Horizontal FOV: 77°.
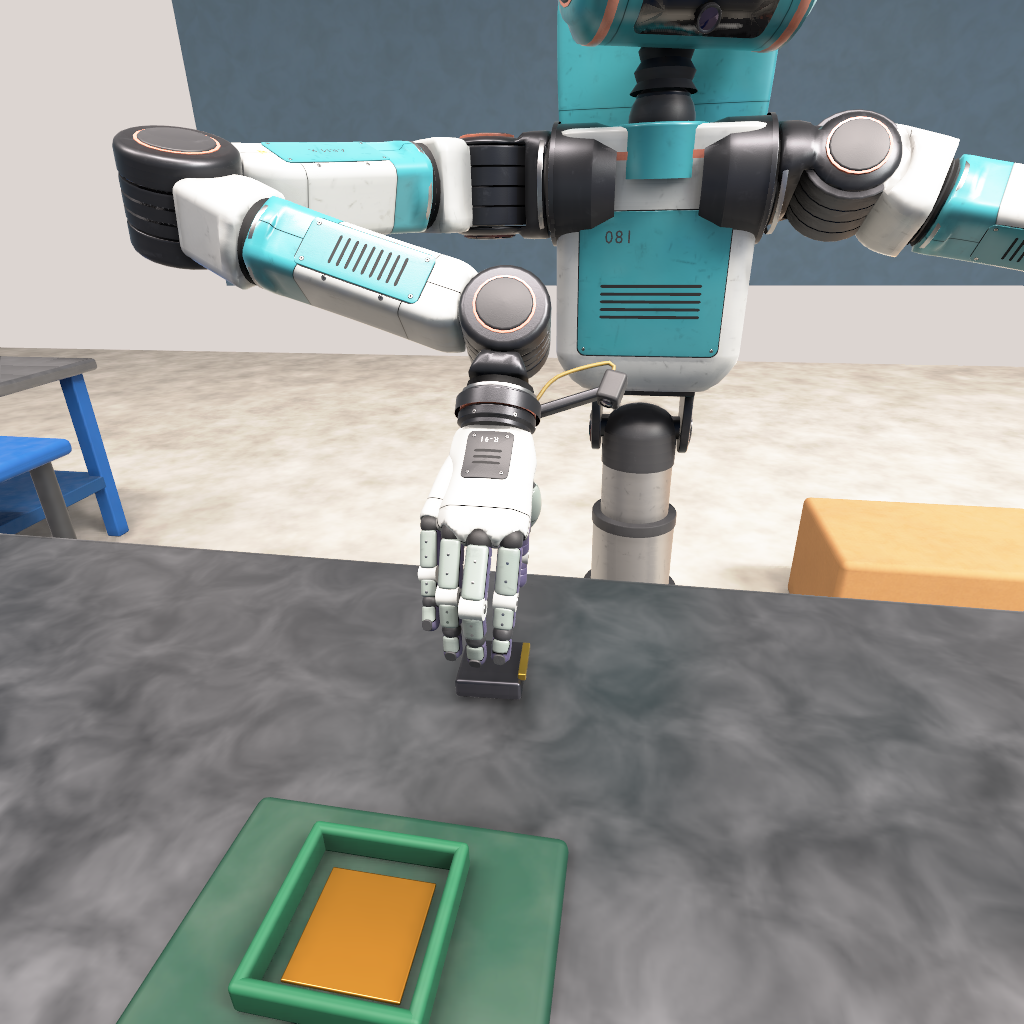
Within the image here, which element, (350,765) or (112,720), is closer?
(350,765)

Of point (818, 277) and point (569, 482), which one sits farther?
point (818, 277)

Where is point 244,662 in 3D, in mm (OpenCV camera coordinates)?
(-221, 124, 530)

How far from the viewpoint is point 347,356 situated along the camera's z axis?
602.9 centimetres

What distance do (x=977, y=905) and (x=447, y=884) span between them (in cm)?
27.6

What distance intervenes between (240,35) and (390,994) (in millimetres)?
14173

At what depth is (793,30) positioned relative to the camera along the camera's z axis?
624mm

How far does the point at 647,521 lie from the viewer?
0.897m

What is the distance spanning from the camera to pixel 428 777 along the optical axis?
1.372 ft

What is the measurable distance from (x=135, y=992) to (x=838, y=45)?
41.625 feet

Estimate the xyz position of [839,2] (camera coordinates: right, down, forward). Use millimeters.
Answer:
(4747, -7385, 9314)

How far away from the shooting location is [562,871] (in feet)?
1.135

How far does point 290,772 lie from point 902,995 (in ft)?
1.163

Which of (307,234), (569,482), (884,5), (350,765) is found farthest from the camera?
(884,5)

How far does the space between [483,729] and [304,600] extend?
0.815ft

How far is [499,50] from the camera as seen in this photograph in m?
10.297

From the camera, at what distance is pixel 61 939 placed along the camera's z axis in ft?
1.075

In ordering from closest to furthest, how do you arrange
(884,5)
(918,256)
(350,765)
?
1. (350,765)
2. (884,5)
3. (918,256)

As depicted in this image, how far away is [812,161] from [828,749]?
571mm

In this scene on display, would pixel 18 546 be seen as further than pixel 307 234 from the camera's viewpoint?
Yes

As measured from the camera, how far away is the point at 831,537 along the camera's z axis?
5.886ft

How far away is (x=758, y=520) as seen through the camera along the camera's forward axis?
106.03 inches

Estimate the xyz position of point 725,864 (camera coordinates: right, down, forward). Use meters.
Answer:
(0.119, 0.197, 0.359)
